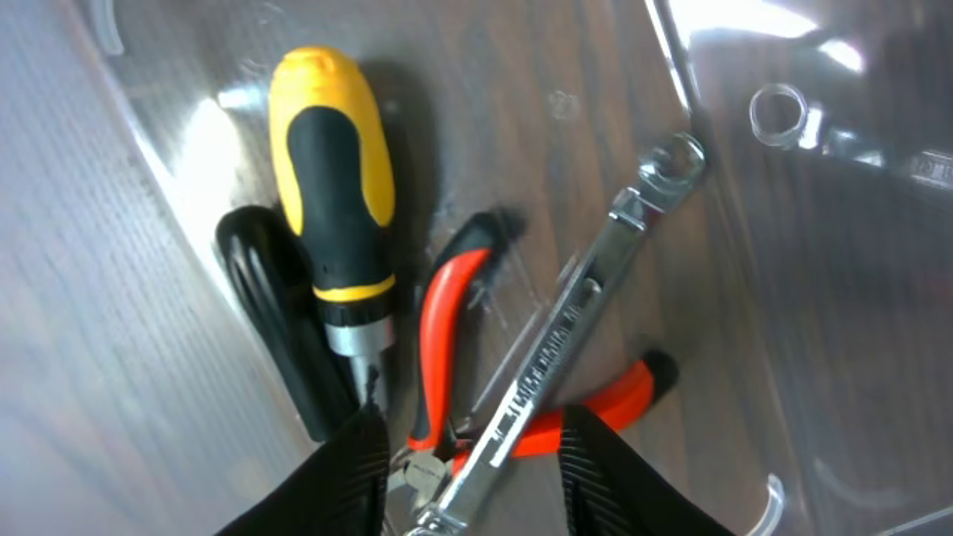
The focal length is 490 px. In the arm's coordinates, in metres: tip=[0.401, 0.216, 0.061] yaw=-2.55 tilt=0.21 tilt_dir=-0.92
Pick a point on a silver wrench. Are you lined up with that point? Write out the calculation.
Silver wrench: at (670, 170)
Going straight down, the gripper lands at: (475, 321)
Offset right in the image ≈ 0.062 m
Offset up in the image ≈ 0.051 m
Image right, in the arm's axes = (cos(yaw), sin(yaw)) = (cos(-2.55), sin(-2.55)) = (-0.830, -0.558)
Image up, in the arm's axes = (-sin(yaw), cos(yaw)) = (0.558, -0.830)
Move = offset right · image right + offset up · image up = 0.062 · (-0.830, -0.558) + 0.051 · (0.558, -0.830) = (-0.023, -0.077) m
New position = tip + move = (0.401, 0.216) + (-0.023, -0.077) = (0.378, 0.139) m
Distance to move = √((-0.023)² + (-0.077)²) = 0.080 m
Lined up (within 0.02 m)? 0.080 ≥ 0.02, so no
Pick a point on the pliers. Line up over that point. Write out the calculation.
Pliers: at (428, 462)
Going straight down, the gripper lands at: (475, 321)
Offset right in the image ≈ -0.016 m
Offset up in the image ≈ -0.047 m
Image right, in the arm's axes = (cos(yaw), sin(yaw)) = (cos(-2.55), sin(-2.55)) = (-0.830, -0.558)
Image up, in the arm's axes = (-sin(yaw), cos(yaw)) = (0.558, -0.830)
Move = offset right · image right + offset up · image up = -0.016 · (-0.830, -0.558) + (-0.047) · (0.558, -0.830) = (-0.013, 0.048) m
New position = tip + move = (0.401, 0.216) + (-0.013, 0.048) = (0.388, 0.264) m
Distance to move = √((-0.013)² + 0.048²) = 0.050 m
Already lined up (within 0.02 m)? 0.050 ≥ 0.02, so no
